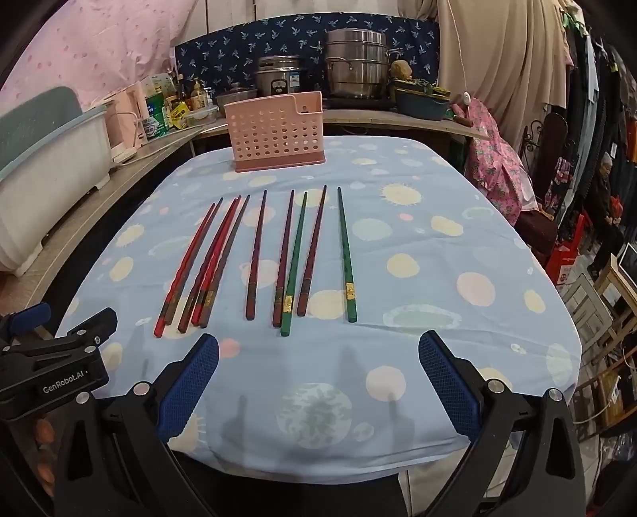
the spot at 305,100 vs the spot at 261,240 closest	The spot at 261,240.
viewer distance to the spot at 360,449	0.129 meters.
the spot at 300,185 depth (from camera)	0.384 meters.
